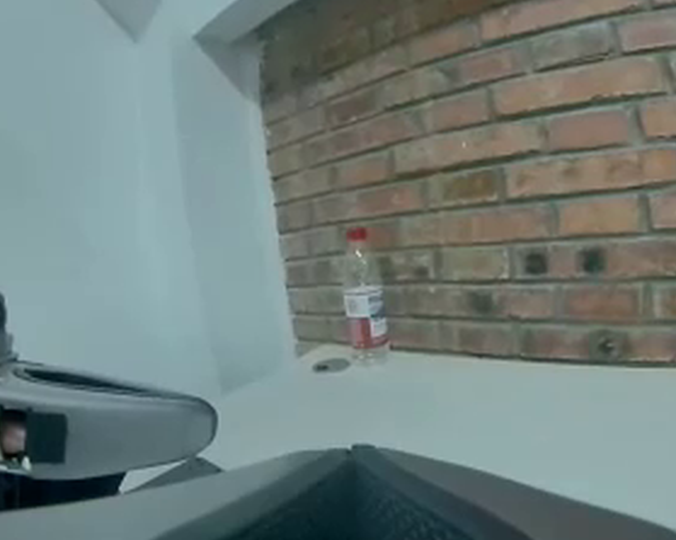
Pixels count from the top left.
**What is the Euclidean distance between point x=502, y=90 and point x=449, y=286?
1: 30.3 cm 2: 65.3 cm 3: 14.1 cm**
1

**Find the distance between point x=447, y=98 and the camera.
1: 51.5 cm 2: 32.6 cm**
1

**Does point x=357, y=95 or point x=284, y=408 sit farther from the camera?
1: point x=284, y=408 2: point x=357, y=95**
2

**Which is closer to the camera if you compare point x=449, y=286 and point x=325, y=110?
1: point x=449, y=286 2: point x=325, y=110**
1

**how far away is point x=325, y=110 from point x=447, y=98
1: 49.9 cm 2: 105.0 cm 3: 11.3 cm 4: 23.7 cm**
4

